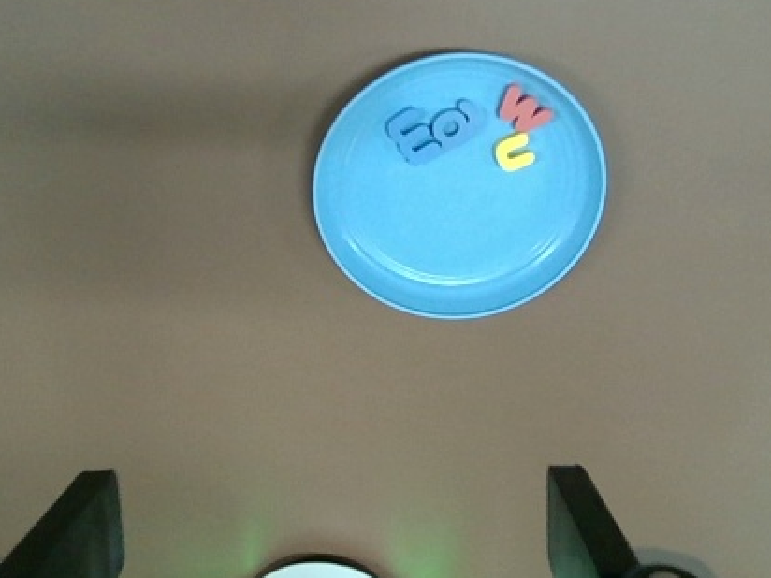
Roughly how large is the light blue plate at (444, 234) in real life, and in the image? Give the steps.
Real size ≈ 19.7 cm
Edges: (313, 185), (605, 185)
Size in the image = 605 − 313 = 292 px
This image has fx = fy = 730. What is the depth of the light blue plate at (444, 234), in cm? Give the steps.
Distance = focal length × real size ÷ size in the image = 730 × 19.7 ÷ 292 = 49.2 cm
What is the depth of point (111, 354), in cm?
57.8
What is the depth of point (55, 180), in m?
0.51
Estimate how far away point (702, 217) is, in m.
0.52
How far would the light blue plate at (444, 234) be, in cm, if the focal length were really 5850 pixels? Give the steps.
Distance = focal length × real size ÷ size in the image = 5850 × 19.7 ÷ 292 = 394.7 cm
